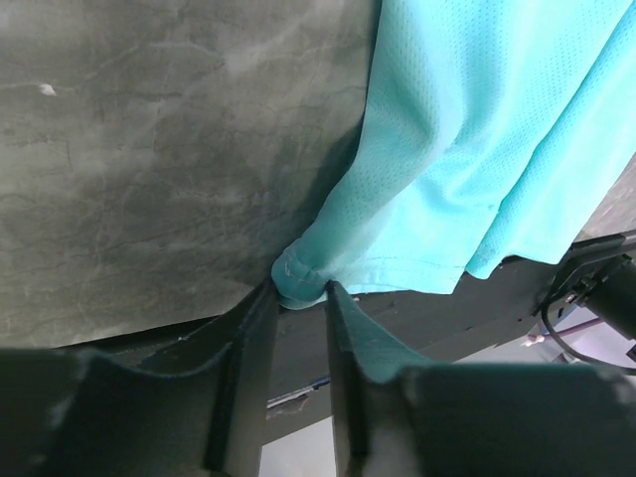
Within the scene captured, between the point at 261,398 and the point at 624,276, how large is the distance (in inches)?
16.04

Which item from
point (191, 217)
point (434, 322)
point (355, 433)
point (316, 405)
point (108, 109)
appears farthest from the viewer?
point (434, 322)

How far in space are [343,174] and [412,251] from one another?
0.176ft

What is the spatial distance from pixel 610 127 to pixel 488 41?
4.56 inches

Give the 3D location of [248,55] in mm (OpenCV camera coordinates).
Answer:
(-16, -45, 93)

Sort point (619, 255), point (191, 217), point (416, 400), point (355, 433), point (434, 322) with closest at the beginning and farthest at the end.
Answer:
point (416, 400)
point (355, 433)
point (191, 217)
point (434, 322)
point (619, 255)

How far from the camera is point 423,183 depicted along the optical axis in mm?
148

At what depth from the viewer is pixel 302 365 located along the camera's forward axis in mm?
199

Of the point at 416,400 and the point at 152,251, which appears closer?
the point at 416,400

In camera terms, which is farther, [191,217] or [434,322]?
[434,322]

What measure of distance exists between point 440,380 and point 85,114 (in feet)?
0.289

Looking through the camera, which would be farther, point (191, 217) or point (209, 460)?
point (191, 217)

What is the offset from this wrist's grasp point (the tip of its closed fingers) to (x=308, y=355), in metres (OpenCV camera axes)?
(0.002, 0.040, 0.048)

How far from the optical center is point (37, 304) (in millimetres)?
106

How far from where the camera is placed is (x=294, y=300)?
0.147 m

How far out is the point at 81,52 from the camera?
0.250 ft

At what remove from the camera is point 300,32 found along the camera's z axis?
0.096m

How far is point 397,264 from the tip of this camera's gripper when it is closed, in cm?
4.5

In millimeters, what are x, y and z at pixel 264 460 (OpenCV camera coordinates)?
(-35, 147, 259)

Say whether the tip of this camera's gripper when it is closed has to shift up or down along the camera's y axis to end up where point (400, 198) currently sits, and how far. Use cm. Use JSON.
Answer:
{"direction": "up", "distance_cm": 3.4}

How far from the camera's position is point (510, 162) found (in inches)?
6.20

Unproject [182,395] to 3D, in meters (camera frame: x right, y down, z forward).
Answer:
(-0.017, 0.019, 0.048)

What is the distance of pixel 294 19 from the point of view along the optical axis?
9.3cm

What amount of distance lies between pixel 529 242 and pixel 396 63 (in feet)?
0.520

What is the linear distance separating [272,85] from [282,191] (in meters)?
0.034

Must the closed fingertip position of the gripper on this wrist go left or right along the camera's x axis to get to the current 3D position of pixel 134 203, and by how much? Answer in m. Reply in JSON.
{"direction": "left", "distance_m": 0.042}

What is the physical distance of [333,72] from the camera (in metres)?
0.107
